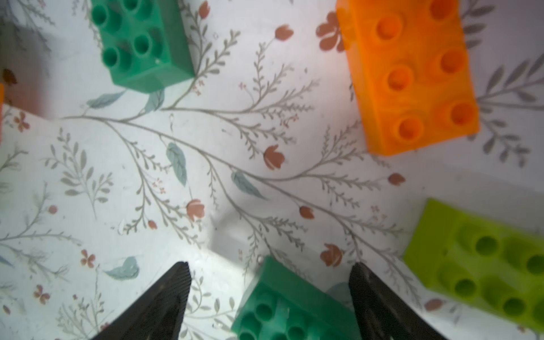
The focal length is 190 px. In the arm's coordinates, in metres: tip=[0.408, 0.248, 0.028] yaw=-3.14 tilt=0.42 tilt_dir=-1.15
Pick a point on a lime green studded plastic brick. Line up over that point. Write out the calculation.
Lime green studded plastic brick: pixel (475, 260)
Going straight down, the gripper lands at: (270, 275)
Offset right in the image ≈ 0.078 m
Offset up in the image ≈ 0.021 m
Image right, in the arm's axes = (cos(yaw), sin(yaw)) = (cos(-3.14), sin(-3.14)) = (-1.000, -0.002)
Image up, in the arm's axes = (-sin(yaw), cos(yaw)) = (0.002, -1.000)
Move = offset right × image right + offset up × image up = 0.078 × (-1.000, -0.002) + 0.021 × (0.002, -1.000) = (-0.078, -0.021) m
Goal = tip + move = (0.408, 0.248) + (-0.078, -0.021) = (0.330, 0.227) m
Length of the move = √((-0.078)² + (-0.021)²) = 0.081 m
Already lined up (within 0.02 m)? 0.081 ≥ 0.02, so no
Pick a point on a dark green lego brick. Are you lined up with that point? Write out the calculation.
Dark green lego brick: pixel (146, 57)
Going straight down, the gripper lands at: (270, 275)
Offset right in the image ≈ -0.052 m
Offset up in the image ≈ 0.094 m
Image right, in the arm's axes = (cos(yaw), sin(yaw)) = (cos(-3.14), sin(-3.14)) = (-1.000, -0.002)
Image up, in the arm's axes = (-sin(yaw), cos(yaw)) = (0.002, -1.000)
Move = offset right × image right + offset up × image up = -0.052 × (-1.000, -0.002) + 0.094 × (0.002, -1.000) = (0.052, -0.094) m
Goal = tip + move = (0.408, 0.248) + (0.052, -0.094) = (0.460, 0.154) m
Length of the move = √(0.052² + (-0.094)²) = 0.107 m
Lined up (within 0.02 m)? 0.107 ≥ 0.02, so no
